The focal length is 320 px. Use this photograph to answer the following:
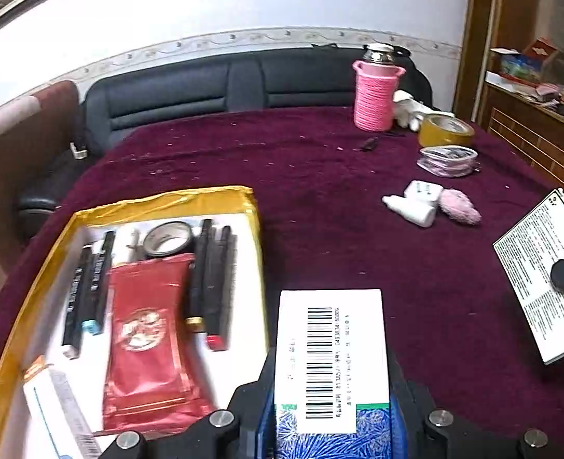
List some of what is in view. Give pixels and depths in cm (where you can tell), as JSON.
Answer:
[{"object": "tape ring", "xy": [168, 237]}, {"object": "yellow tray", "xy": [249, 214], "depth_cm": 29.7}, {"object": "blue-and-white box", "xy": [332, 392], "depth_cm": 8.0}, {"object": "red packet", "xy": [145, 340], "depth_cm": 20.1}]

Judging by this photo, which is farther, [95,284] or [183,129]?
[183,129]

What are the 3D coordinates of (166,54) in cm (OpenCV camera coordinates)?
(-67.1, -98.5, 151.2)

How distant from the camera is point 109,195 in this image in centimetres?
44.7

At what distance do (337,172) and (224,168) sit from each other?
17.3 cm

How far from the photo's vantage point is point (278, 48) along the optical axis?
1565mm

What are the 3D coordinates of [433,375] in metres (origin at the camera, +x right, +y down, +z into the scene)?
(0.108, 0.104, 0.194)

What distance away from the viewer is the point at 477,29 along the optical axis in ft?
4.083

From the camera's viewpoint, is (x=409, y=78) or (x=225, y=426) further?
(x=409, y=78)

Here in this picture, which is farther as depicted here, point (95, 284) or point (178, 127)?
point (178, 127)

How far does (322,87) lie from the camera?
1.473 meters

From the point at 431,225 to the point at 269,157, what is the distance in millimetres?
278

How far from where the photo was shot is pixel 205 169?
48.9 cm

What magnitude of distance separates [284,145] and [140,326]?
1.369 feet

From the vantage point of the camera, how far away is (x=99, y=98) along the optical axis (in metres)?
1.371

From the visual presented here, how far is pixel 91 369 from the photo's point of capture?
0.206 metres

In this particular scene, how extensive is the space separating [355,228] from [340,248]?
0.133 ft

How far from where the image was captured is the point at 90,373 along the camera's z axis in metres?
0.203
